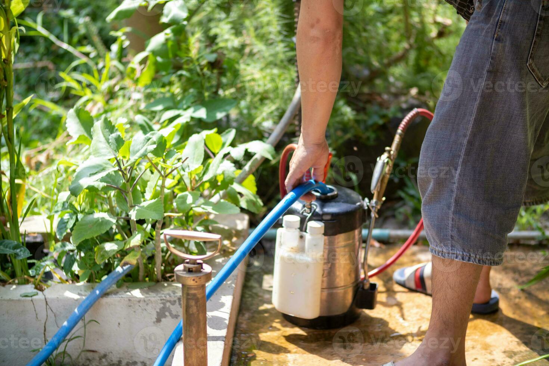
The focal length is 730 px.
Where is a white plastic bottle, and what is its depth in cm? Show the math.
Pixel: (299, 273)
Endpoints: (294, 315), (310, 222)
Size in the image = sqrt((310 - 294)^2 + (315 - 222)^2) = 94 px
True size: about 21.1 cm
Depth = focal length * true size / size in the image = 730 * 21.1 / 94 = 163.9 cm
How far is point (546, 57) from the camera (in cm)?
136.2
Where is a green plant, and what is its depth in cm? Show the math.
Pixel: (144, 190)
Endpoints: (57, 232), (261, 142)
Size in the image = sqrt((261 - 57)^2 + (232 - 142)^2) = 223 px
True size: about 49.5 cm
Depth = focal length * true size / size in the image = 730 * 49.5 / 223 = 162.0 cm
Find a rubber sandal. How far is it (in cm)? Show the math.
Pixel: (424, 286)
Endpoints: (396, 270), (498, 309)
Size in the image = sqrt((498 - 396)^2 + (309 - 270)^2) = 109 px
True size: about 28.5 cm
Depth = focal length * true size / size in the image = 730 * 28.5 / 109 = 190.9 cm
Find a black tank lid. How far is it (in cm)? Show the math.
Pixel: (335, 211)
Endpoints: (285, 214), (363, 210)
Size in the image = sqrt((363 - 285)^2 + (214 - 210)^2) = 78 px
True size: about 17.8 cm
Depth = focal length * true size / size in the image = 730 * 17.8 / 78 = 166.6 cm
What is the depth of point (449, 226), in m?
1.387
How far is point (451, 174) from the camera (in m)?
1.387
